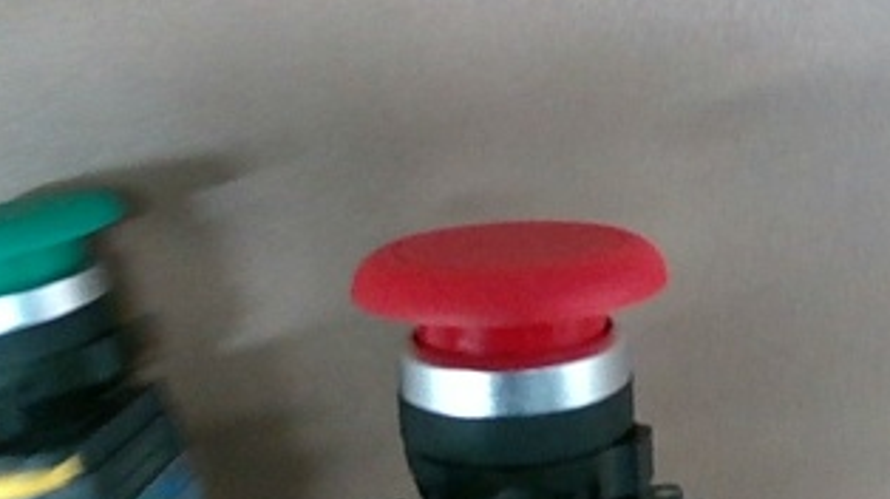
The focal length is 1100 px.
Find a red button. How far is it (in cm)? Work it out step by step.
Pixel: (500, 296)
Endpoints: (352, 294), (653, 294)
Size in pixels = 653 - 352 = 301 px
Physical size ~ 3.9 cm
Distance from the camera = focal length * physical size / size in pixels = 1100 * 3.9 / 301 = 14.3 cm
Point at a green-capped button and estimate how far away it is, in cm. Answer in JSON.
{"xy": [26, 242], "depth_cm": 18.6}
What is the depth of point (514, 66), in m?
0.20
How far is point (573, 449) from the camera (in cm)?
13.5
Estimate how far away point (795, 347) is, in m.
0.21
